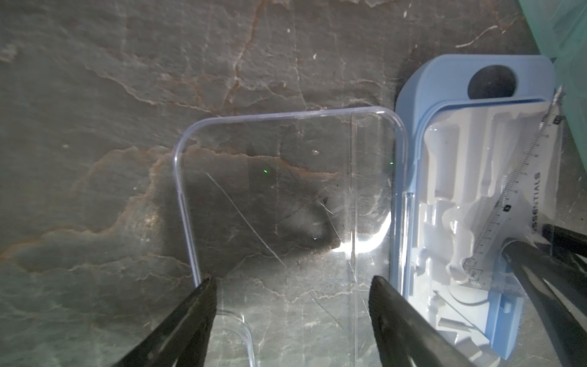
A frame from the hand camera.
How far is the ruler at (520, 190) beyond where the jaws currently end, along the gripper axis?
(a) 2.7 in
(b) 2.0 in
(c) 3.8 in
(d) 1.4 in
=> (d) 1.4 in
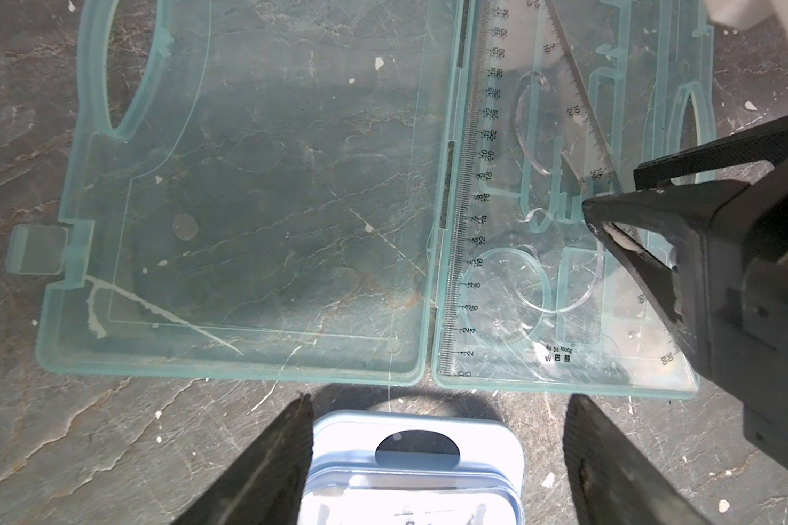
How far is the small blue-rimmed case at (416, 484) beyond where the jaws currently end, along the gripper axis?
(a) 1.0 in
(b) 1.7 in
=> (a) 1.0 in
